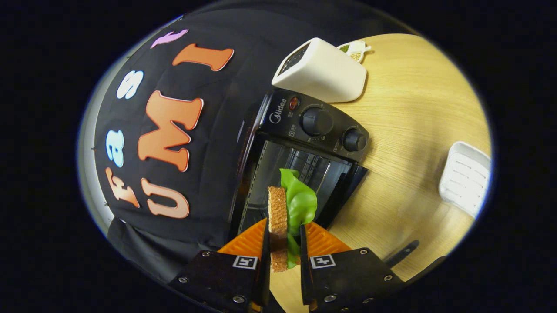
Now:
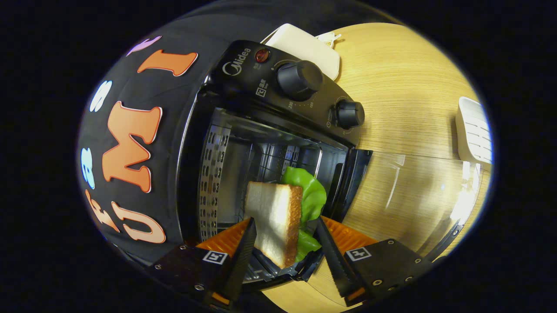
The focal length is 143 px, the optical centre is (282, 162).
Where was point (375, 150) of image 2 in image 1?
[373, 167]
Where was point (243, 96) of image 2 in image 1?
[281, 135]
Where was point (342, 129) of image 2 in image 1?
[347, 151]
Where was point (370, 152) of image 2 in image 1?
[366, 170]
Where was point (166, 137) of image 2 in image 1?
[205, 125]
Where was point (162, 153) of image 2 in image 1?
[202, 138]
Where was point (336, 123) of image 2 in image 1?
[341, 147]
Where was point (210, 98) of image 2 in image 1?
[262, 136]
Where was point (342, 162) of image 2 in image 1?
[345, 173]
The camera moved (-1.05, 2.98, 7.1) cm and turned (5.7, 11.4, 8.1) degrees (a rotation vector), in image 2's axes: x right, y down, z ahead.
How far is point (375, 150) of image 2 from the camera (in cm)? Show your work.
In image 1: (373, 167)
Lens distortion: too large to triangulate
Depth by eye ≈ 16.0 cm
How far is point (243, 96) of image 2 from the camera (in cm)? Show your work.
In image 1: (281, 135)
Lens distortion: too large to triangulate
Depth by eye ≈ 7.2 cm
